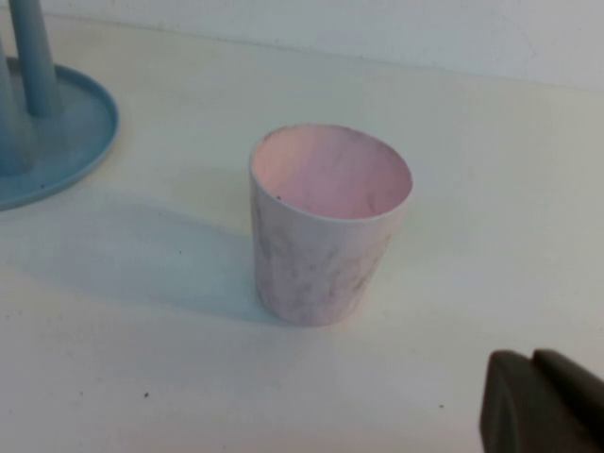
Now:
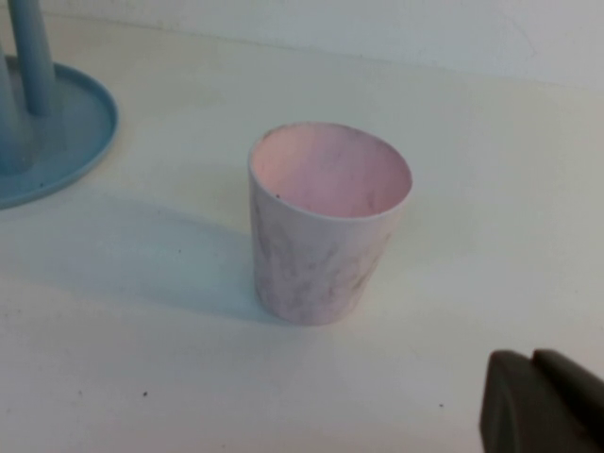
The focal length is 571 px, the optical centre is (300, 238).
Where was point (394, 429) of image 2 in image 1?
[394, 430]
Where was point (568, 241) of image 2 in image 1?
[568, 242]
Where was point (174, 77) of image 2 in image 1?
[174, 79]
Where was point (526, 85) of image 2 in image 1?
[525, 86]
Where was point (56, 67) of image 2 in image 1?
[56, 68]
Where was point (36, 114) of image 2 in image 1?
[37, 116]
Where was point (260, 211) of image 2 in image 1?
[261, 213]
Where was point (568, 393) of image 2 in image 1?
on the gripper
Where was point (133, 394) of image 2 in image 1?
[134, 396]
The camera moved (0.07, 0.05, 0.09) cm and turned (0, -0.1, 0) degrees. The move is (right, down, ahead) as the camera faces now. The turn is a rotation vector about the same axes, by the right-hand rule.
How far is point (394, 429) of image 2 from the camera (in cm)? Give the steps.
Same point in image 1: (394, 430)
Lens distortion: small
Without the rotation = (394, 430) rotated by (0, 0.1, 0) degrees = (395, 430)
Parallax in x = 395 - 394 = 1 px, too small to triangulate
Estimated depth ~ 26.2 cm
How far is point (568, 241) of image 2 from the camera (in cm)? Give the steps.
Same point in image 1: (568, 242)
Lens distortion: small
Without the rotation = (568, 242) rotated by (0, 0.1, 0) degrees = (569, 242)
Parallax in x = 569 - 568 = 1 px, too small to triangulate
Estimated depth ~ 39.1 cm
